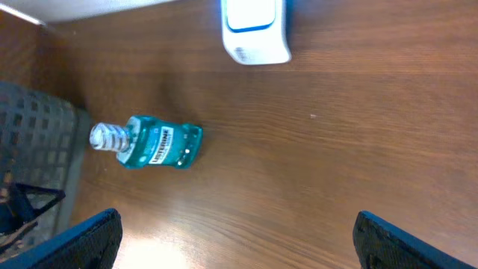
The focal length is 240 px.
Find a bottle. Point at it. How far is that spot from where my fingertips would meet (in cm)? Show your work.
Where the fingertips would meet: at (236, 223), depth ~ 9.5 cm
Bottle: at (154, 142), depth ~ 33.1 cm
Forward = object depth - fingertip depth = 33.1 - 9.5 = 23.6 cm
Right of the fingertips ~ -11.2 cm
Down from the fingertips ~ -2.3 cm
Straight-line distance = sqrt(forward**2 + right**2 + down**2) = sqrt(23.6**2 + (-11.2)**2 + (-2.3)**2) = 26.2 cm
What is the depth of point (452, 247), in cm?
25.6
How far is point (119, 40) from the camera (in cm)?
57.0
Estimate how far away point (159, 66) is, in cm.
49.6
